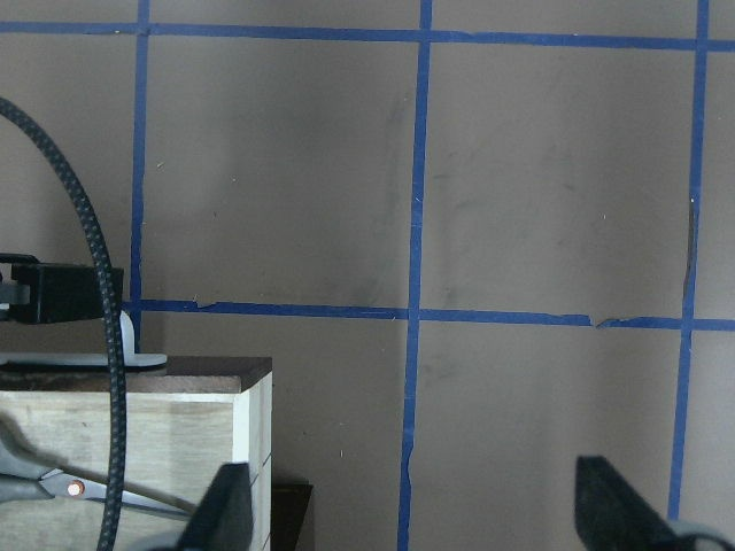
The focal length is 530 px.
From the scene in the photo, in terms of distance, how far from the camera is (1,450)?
0.326 metres

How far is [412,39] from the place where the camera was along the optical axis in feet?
1.489

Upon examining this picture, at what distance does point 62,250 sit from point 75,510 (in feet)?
0.746

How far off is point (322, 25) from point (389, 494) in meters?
0.413

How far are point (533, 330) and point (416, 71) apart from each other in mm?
245

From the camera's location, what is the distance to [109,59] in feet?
1.501

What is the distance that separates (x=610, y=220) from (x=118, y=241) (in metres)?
0.427

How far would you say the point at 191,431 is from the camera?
0.311 meters

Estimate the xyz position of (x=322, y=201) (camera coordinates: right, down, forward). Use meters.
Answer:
(-0.041, -0.066, 0.462)

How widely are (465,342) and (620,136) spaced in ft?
0.727

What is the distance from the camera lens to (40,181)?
0.464m

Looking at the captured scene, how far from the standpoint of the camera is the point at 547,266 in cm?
46.3

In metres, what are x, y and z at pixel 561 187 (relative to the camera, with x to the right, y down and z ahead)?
(0.165, -0.077, 0.459)

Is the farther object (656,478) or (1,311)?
(656,478)

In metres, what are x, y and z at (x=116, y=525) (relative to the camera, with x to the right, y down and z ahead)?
(-0.134, 0.132, 0.283)

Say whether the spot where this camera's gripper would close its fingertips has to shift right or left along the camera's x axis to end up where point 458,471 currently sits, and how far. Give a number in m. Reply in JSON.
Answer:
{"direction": "right", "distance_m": 0.068}

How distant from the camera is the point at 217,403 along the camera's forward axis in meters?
0.306

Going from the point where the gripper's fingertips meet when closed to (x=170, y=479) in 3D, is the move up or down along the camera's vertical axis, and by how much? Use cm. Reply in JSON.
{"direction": "down", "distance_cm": 6.3}

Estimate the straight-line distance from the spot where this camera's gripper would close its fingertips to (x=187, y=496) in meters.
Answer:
0.214

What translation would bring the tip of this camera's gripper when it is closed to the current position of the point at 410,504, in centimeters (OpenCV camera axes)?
(2.5, 14.5, 31.6)

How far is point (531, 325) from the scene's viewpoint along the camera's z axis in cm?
46.6

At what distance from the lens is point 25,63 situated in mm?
458

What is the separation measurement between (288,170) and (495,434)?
0.294m

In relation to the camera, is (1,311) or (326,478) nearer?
(1,311)
